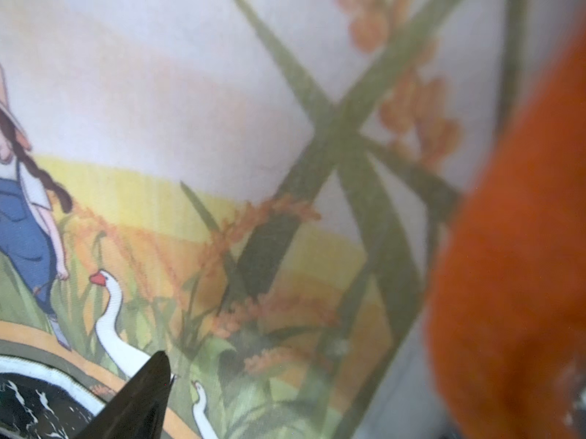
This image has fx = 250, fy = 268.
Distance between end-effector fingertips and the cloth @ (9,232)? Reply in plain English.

Right now, the cloth @ (9,232) is 11 centimeters from the gripper tips.

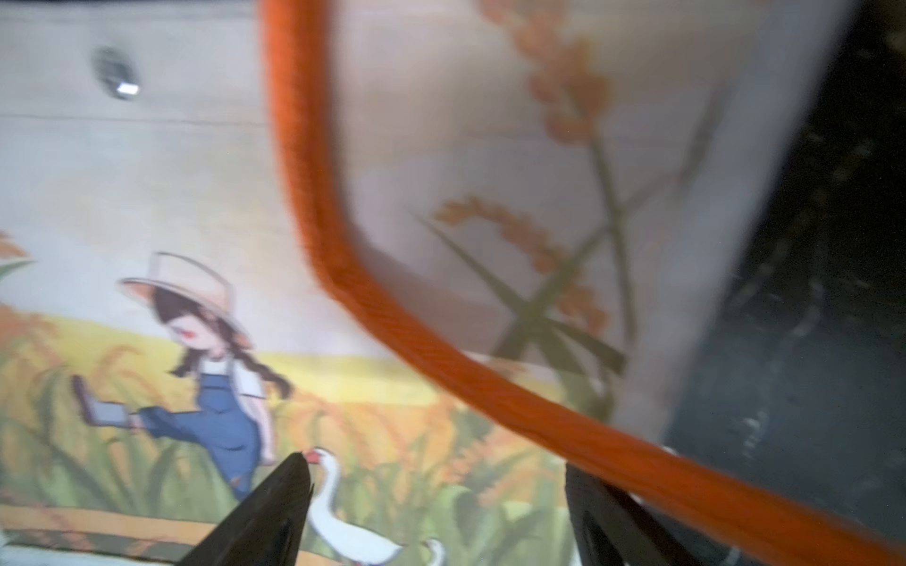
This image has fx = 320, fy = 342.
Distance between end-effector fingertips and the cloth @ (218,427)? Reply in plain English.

Right now, the cloth @ (218,427) is 10 centimeters from the gripper tips.

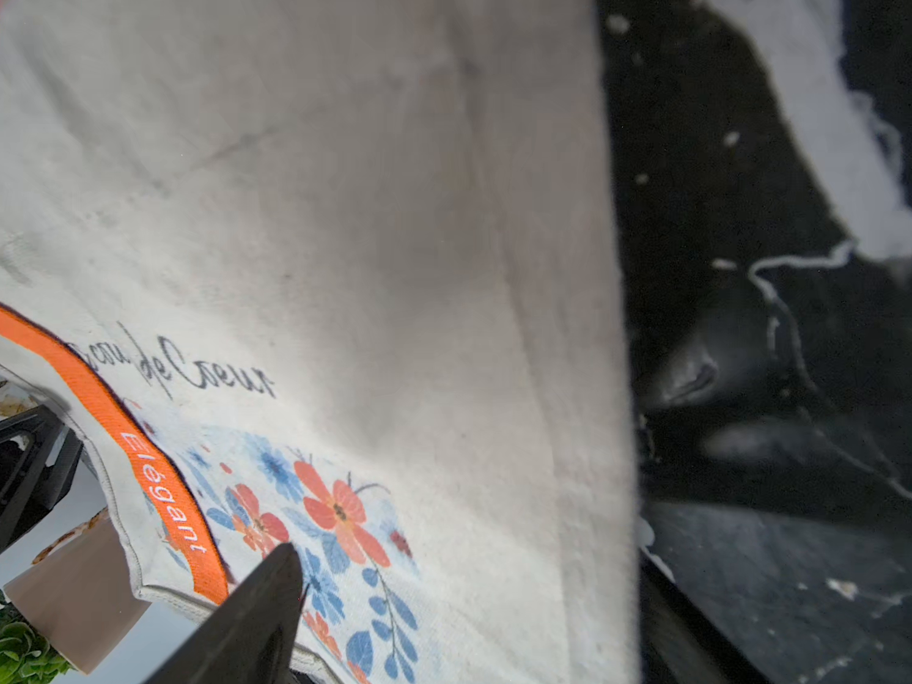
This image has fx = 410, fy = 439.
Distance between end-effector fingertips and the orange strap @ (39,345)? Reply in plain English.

Right now, the orange strap @ (39,345) is 25 centimeters from the gripper tips.

